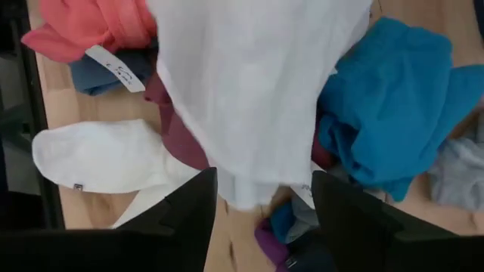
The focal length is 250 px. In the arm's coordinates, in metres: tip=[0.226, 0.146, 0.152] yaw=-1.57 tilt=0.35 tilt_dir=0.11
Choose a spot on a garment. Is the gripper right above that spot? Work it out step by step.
Garment: pixel (94, 80)
Spot straight below the gripper: (261, 162)
Error right in the picture ≈ -0.158 m
Error up in the picture ≈ 0.071 m
Picture right, in the arm's axes = (cos(yaw), sin(yaw)) = (cos(-1.57), sin(-1.57)) = (0.001, -1.000)
Picture up, in the arm's axes = (-sin(yaw), cos(yaw)) = (1.000, 0.001)
Move = error right × picture right + error up × picture up = -0.158 × (0.001, -1.000) + 0.071 × (1.000, 0.001) = (0.071, 0.158) m
Goal = tip + move = (0.226, 0.146) + (0.071, 0.158) = (0.297, 0.304) m
Distance to move = √(0.071² + 0.158²) = 0.173 m
Lined up (within 0.02 m)? 0.173 ≥ 0.02, so no
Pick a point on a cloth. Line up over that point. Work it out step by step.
Cloth: pixel (397, 98)
Spot straight below the gripper: (261, 162)
Error right in the picture ≈ 0.114 m
Error up in the picture ≈ 0.051 m
Picture right, in the arm's axes = (cos(yaw), sin(yaw)) = (cos(-1.57), sin(-1.57)) = (0.001, -1.000)
Picture up, in the arm's axes = (-sin(yaw), cos(yaw)) = (1.000, 0.001)
Move = error right × picture right + error up × picture up = 0.114 × (0.001, -1.000) + 0.051 × (1.000, 0.001) = (0.051, -0.114) m
Goal = tip + move = (0.226, 0.146) + (0.051, -0.114) = (0.277, 0.032) m
Distance to move = √(0.051² + (-0.114)²) = 0.125 m
Lined up already (within 0.02 m)? 0.125 ≥ 0.02, so no
